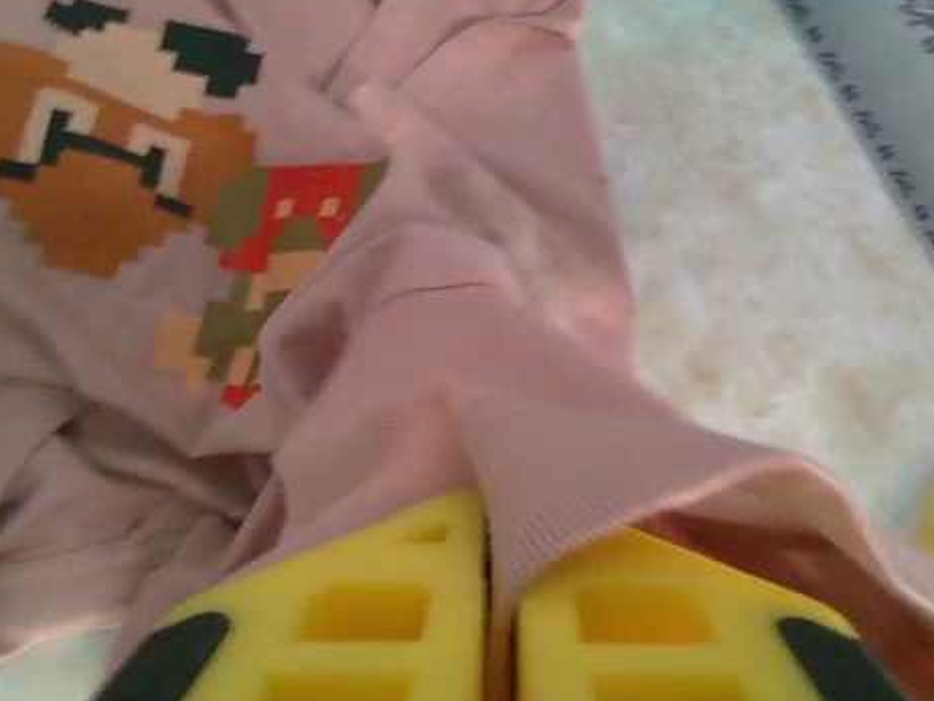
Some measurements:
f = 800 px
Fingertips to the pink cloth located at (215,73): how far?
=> About 27.4 cm from the pink cloth.
